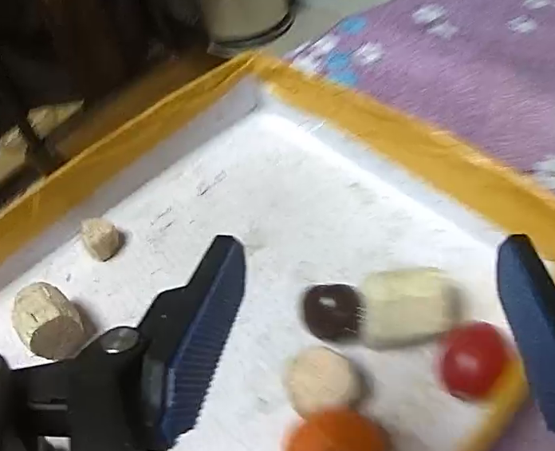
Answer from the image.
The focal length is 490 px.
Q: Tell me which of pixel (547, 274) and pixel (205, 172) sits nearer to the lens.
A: pixel (547, 274)
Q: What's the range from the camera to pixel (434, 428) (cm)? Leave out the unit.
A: 17.7
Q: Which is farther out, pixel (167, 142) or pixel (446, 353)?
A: pixel (167, 142)
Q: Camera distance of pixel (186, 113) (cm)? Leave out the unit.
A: 28.4
